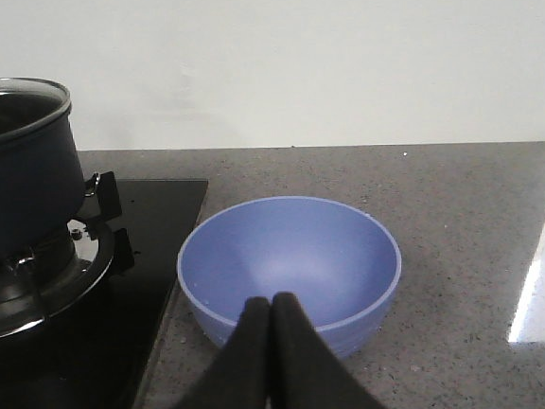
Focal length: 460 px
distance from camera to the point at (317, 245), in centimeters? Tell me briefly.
In camera coordinates, the point at (317, 245) has a depth of 39.5 cm.
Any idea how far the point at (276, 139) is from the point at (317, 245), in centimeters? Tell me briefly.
The 3D distance between the point at (276, 139) and the point at (317, 245) comes to 28.7 cm.
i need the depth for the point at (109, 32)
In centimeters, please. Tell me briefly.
Along the camera's viewing axis, the point at (109, 32) is 57.1 cm out.
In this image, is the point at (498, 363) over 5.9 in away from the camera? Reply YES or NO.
YES
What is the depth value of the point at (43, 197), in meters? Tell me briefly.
The distance from the camera to the point at (43, 197) is 0.339 m.
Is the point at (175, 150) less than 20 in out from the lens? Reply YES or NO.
NO
